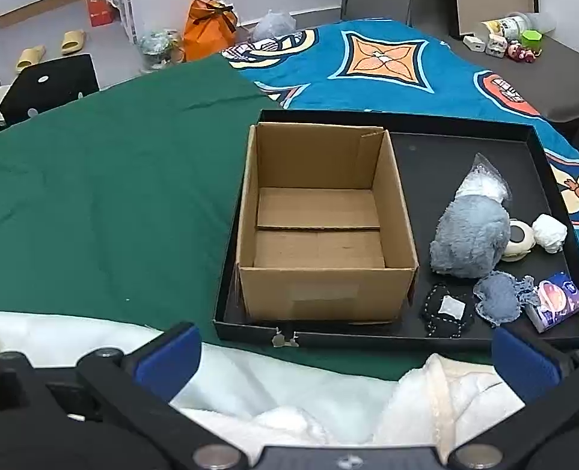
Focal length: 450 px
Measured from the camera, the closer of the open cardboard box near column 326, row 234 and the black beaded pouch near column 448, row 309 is the black beaded pouch.
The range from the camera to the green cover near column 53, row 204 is 21 inches.
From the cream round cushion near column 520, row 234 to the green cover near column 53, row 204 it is 22 inches.
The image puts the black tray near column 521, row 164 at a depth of 21 inches.
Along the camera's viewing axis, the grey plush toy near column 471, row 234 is 15 inches out.
